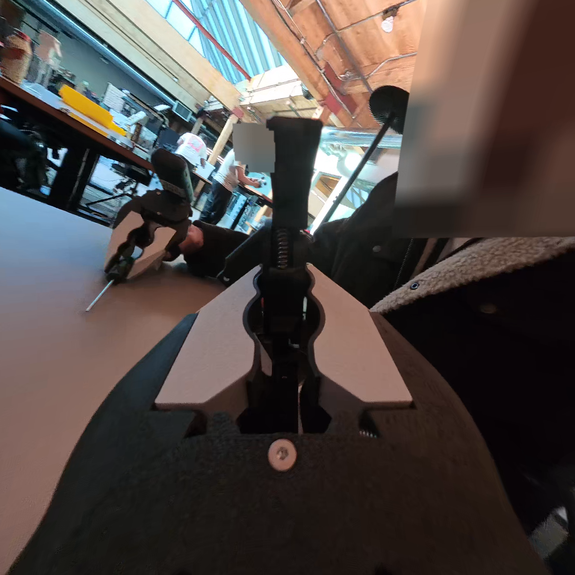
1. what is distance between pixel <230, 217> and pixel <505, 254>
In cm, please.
483.5 cm
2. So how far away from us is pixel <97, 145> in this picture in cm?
117.3 cm
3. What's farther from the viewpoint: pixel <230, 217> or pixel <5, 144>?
pixel <230, 217>
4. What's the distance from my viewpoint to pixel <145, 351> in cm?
24.6 cm
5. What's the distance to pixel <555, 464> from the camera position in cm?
26.2 cm
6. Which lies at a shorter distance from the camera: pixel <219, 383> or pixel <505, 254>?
pixel <219, 383>
